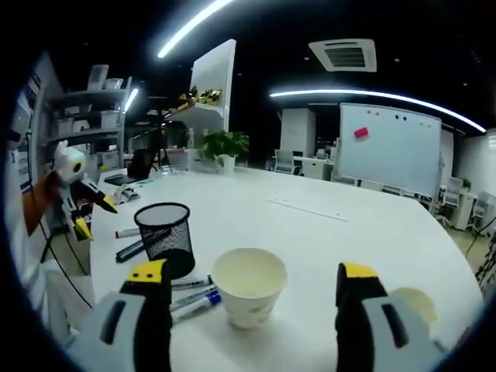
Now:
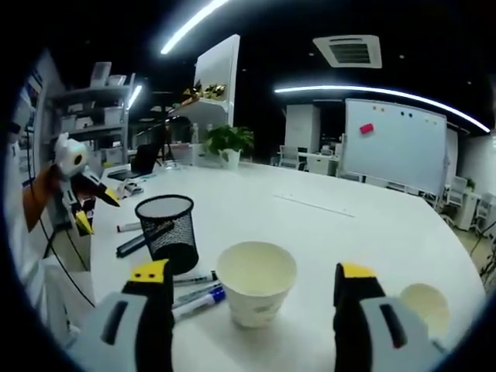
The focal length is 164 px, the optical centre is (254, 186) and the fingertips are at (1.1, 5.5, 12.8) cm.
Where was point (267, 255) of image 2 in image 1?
[260, 260]
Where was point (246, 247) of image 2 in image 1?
[241, 253]
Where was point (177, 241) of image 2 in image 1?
[175, 246]
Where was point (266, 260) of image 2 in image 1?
[259, 265]
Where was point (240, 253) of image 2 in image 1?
[235, 259]
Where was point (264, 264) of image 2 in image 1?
[257, 269]
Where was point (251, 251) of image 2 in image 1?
[245, 257]
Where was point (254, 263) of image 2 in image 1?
[248, 268]
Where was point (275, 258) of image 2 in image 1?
[268, 263]
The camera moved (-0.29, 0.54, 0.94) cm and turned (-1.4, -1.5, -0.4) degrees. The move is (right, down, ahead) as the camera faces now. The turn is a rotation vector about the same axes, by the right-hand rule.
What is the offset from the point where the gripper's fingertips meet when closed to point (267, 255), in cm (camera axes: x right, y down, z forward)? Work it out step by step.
Same point in image 1: (260, 260)
Lens distortion: small
Corrected for the turn = (260, 260) rotated by (1.4, 1.5, 0.4) degrees = (264, 255)
Shift in x = 264 - 267 = -3 px, too small to triangulate
Depth by eye ~ 15.1 cm
Right of the camera ~ 1.3 cm
Down from the camera ~ 6.8 cm
Offset = (right, down, depth) - fingertips = (1.3, 6.8, 15.1) - (1.1, 5.5, 12.8) = (0.2, 1.3, 2.3) cm
Between the fingers? no
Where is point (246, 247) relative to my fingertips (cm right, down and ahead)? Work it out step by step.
Same point in image 1: (241, 253)
Lens distortion: small
Corrected for the turn = (241, 253) rotated by (1.4, 1.5, 0.4) degrees = (245, 248)
Shift in x = 245 - 246 = -1 px, too small to triangulate
Depth by eye ~ 15.7 cm
Right of the camera ~ -0.8 cm
Down from the camera ~ 6.2 cm
Offset = (right, down, depth) - fingertips = (-0.8, 6.2, 15.7) - (1.1, 5.5, 12.8) = (-1.9, 0.7, 2.9) cm
Between the fingers? no
